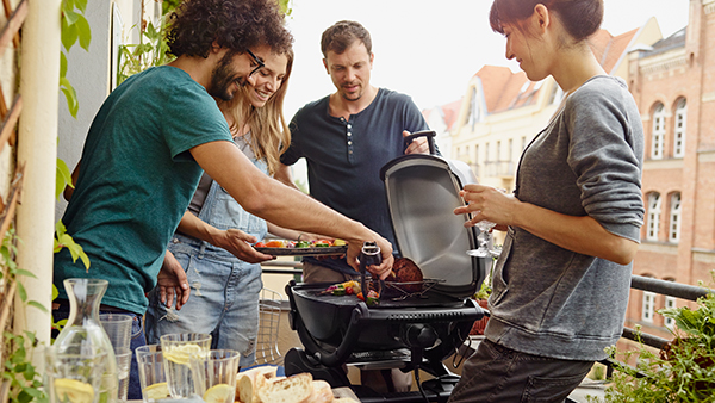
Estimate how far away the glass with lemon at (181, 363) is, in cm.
87.5
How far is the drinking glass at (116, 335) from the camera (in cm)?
94.1
